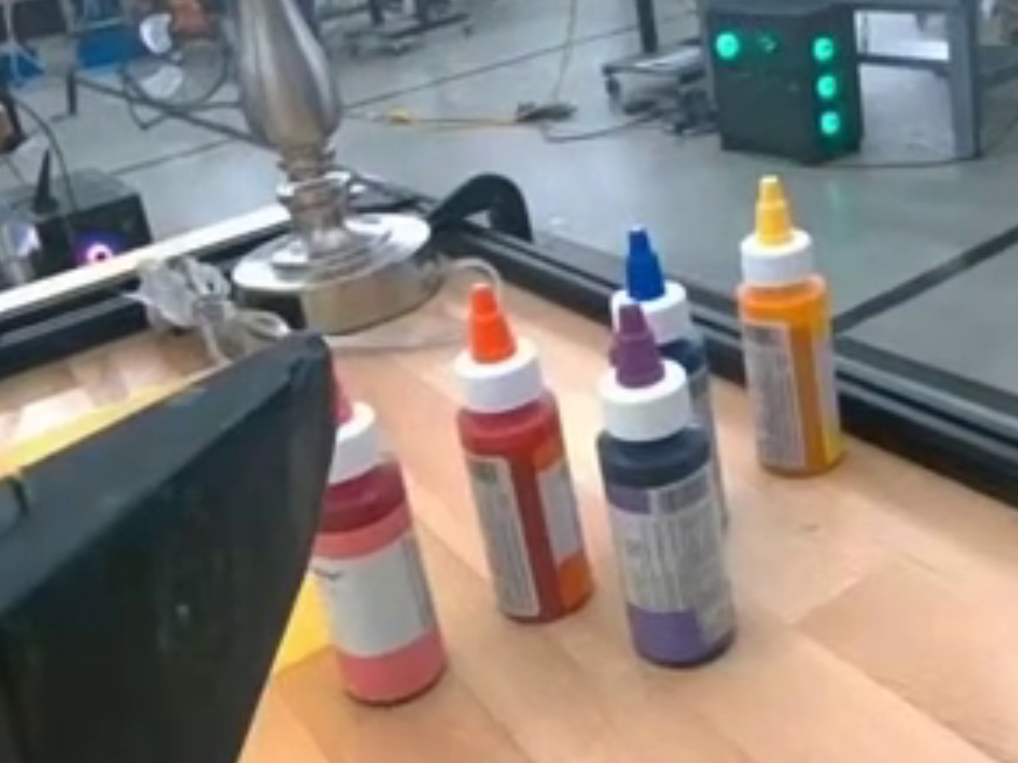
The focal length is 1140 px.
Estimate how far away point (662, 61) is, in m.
4.737
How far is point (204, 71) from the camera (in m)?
4.706
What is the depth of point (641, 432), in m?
0.339
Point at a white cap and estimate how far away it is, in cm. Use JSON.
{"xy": [505, 386], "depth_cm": 36.9}
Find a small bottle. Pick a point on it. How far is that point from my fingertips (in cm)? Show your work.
Where the fingertips would meet: pixel (714, 417), depth ~ 10.9 cm
Small bottle: pixel (666, 523), depth ~ 34.6 cm
Forward = object depth - fingertip depth = 34.6 - 10.9 = 23.7 cm
Right of the fingertips ~ 0.9 cm
Down from the fingertips ~ 7.3 cm
Total distance = sqrt(forward**2 + right**2 + down**2) = sqrt(23.7**2 + 0.9**2 + 7.3**2) = 24.8 cm
